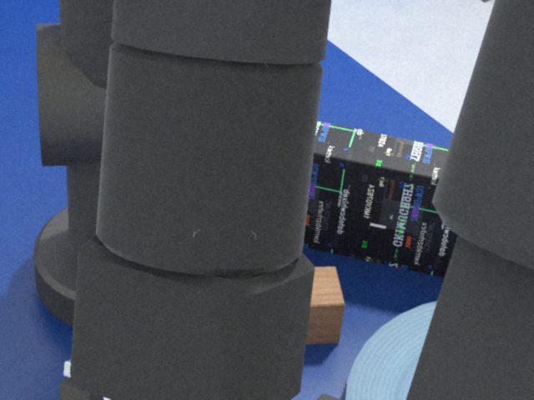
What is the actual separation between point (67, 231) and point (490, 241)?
0.674m

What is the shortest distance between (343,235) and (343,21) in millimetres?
2109

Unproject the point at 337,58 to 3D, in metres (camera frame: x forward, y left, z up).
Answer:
(1.141, -0.068, 0.137)

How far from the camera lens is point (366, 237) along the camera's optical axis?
90.3 centimetres

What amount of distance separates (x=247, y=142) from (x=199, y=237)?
34mm

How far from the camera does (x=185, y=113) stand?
1.188 ft

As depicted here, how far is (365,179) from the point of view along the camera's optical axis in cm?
86.9

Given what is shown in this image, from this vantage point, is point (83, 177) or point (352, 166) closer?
point (83, 177)

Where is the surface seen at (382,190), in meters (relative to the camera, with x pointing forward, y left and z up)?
(0.871, -0.086, 0.007)

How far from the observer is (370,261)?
917 millimetres

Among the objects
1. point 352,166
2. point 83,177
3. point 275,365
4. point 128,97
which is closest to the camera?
point 128,97

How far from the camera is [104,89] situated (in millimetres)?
728

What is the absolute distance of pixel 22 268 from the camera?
0.882m

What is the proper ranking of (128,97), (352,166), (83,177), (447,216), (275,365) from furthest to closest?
(352,166)
(83,177)
(275,365)
(128,97)
(447,216)

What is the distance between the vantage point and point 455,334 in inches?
9.25

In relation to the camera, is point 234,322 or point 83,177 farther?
point 83,177

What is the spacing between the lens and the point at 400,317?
85.2 cm

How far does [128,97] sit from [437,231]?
0.542 meters

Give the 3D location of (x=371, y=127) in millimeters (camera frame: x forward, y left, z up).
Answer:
(1058, -94, 66)

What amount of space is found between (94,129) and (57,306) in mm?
160

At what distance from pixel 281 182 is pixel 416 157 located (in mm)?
507

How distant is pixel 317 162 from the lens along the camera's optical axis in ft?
2.854

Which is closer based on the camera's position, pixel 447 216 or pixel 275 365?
pixel 447 216
